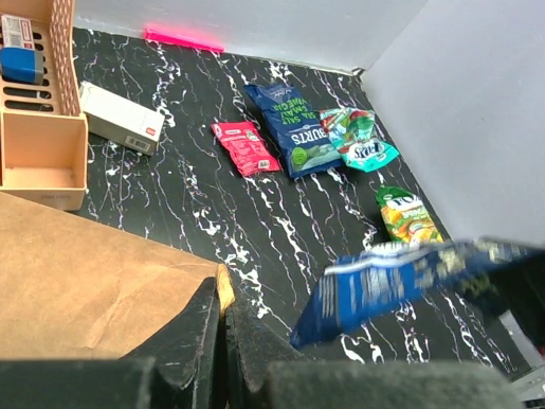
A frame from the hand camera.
**Question:** Explaining to a person looking back at the camera: is the small red packet near (240, 138) on their right or left relative to the teal snack packet near (348, 127)?
A. left B. right
**Answer:** B.

**Question:** Turn the picture a quarter turn clockwise: would the teal snack packet near (348, 127) be above or below the small red packet near (240, 138)?
A. below B. above
**Answer:** A.

